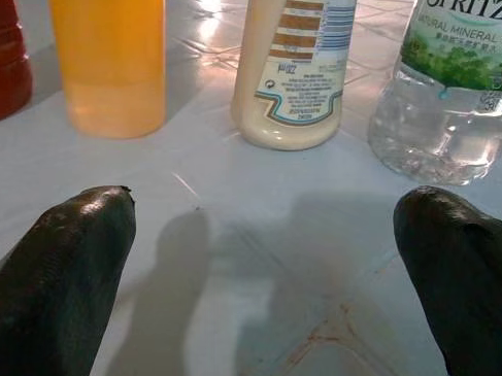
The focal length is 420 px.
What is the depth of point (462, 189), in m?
0.21
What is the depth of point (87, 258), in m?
0.07
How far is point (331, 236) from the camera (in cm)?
17.0
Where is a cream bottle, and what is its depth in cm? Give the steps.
Location: (304, 41)
Edge pixels: (242, 35), (348, 46)
Size in pixels = √((348 − 242)² + (46 − 35)²) = 107 px
Actual size ≈ 5.0 cm
Distance from the camera = focal length × actual size ÷ size in pixels = 420 × 5.0 ÷ 107 = 19.6 cm
